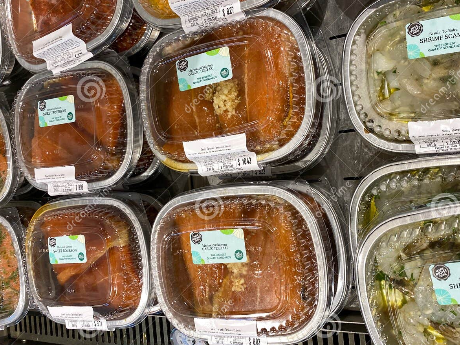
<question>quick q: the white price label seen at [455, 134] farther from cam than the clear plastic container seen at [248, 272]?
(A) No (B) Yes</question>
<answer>A</answer>
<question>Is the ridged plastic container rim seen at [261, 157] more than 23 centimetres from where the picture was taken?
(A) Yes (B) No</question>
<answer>A</answer>
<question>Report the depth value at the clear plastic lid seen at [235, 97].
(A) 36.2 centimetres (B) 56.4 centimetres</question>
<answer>B</answer>
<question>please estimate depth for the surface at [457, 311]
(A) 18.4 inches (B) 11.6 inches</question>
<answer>A</answer>
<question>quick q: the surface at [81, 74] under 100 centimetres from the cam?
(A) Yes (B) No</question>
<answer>A</answer>
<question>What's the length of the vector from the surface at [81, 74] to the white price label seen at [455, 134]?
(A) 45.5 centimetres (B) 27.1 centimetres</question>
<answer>A</answer>
